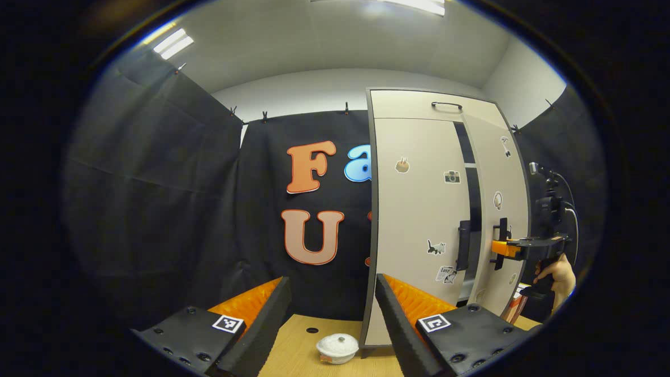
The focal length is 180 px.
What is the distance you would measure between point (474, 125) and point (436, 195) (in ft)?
0.985

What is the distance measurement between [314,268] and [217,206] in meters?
0.638

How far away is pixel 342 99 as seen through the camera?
167.3 cm

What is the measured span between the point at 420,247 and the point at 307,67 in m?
2.576

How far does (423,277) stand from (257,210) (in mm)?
888

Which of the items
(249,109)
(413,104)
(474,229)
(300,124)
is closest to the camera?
(474,229)

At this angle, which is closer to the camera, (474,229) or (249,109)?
(474,229)

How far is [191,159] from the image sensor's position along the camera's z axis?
23.83 inches

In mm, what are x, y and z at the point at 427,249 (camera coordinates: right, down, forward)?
(240, 178, 401)

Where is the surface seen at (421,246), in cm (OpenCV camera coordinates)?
(22.4, 16.7, 40.7)

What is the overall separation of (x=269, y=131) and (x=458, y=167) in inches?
42.19

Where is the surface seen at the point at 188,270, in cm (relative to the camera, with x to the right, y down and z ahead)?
(-61.9, 38.6, 49.7)

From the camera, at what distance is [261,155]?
1027 millimetres

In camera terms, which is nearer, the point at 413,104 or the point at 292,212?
the point at 413,104

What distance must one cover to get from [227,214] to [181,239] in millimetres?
333

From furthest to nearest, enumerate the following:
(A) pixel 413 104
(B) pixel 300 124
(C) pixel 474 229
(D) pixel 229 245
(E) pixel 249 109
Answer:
(E) pixel 249 109, (B) pixel 300 124, (D) pixel 229 245, (A) pixel 413 104, (C) pixel 474 229

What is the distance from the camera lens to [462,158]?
1.411 feet

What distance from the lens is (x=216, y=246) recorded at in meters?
0.710

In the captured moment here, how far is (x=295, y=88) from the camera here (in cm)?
178.7

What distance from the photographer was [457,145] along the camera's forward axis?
443 millimetres

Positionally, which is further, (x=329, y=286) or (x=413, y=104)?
(x=329, y=286)

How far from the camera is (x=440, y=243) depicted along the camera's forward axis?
0.395m

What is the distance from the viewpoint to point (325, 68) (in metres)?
1.950
